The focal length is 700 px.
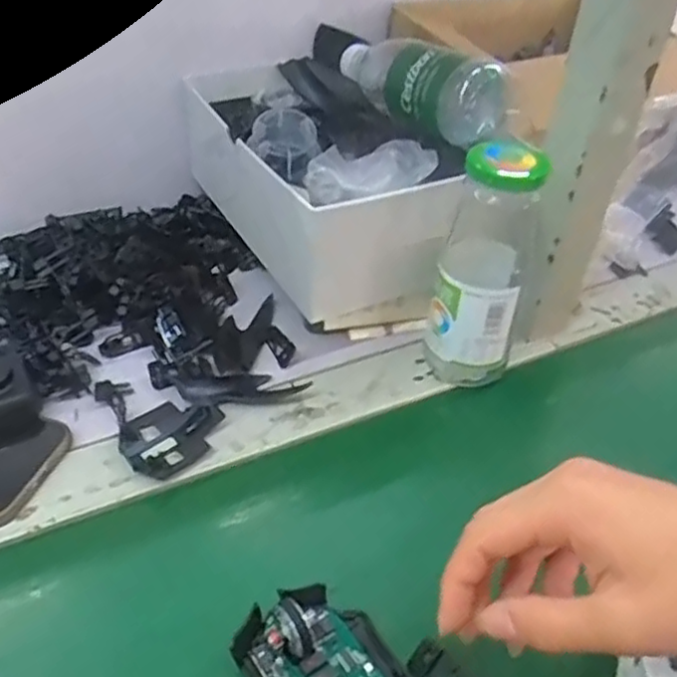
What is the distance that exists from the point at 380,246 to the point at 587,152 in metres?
0.139

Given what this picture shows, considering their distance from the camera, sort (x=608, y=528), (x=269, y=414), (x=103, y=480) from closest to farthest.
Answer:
(x=608, y=528), (x=103, y=480), (x=269, y=414)

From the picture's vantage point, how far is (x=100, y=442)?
0.437 meters

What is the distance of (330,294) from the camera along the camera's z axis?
458 millimetres

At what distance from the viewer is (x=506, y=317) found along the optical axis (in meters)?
0.450

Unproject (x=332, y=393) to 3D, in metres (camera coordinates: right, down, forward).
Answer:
(-0.004, 0.038, 0.483)

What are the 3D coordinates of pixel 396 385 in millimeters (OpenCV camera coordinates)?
(41, 34, 495)

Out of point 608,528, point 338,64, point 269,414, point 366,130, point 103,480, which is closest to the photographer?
point 608,528

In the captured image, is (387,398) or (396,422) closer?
(387,398)

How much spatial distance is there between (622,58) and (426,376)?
23.6cm

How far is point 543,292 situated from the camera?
1.634 feet

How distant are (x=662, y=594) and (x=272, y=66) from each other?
1.650 feet

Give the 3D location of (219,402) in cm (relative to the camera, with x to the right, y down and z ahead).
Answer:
(-7.9, 4.3, 46.3)

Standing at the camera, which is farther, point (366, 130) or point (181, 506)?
point (366, 130)

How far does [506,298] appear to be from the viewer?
0.441 metres

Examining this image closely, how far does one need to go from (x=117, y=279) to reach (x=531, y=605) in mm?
368

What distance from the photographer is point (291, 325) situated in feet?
1.733

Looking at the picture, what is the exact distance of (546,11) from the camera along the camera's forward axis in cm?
63.9

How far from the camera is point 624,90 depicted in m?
0.407

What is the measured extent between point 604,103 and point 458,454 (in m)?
0.290

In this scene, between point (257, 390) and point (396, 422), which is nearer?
point (257, 390)

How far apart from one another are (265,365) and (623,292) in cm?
31.6

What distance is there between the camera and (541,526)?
0.914 feet
